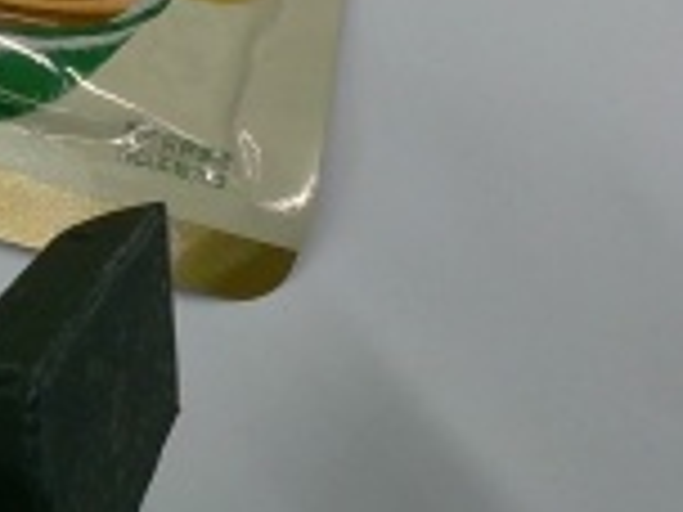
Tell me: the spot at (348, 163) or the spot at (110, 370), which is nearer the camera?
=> spot at (110, 370)
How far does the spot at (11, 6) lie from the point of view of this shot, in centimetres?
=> 14.7
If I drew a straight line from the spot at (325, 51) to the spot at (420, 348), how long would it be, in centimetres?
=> 5.5
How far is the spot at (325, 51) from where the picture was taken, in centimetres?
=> 17.0
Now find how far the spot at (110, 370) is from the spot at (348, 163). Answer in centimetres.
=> 9.3
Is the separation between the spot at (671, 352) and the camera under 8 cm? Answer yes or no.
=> No
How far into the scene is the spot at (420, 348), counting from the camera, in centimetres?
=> 15.3
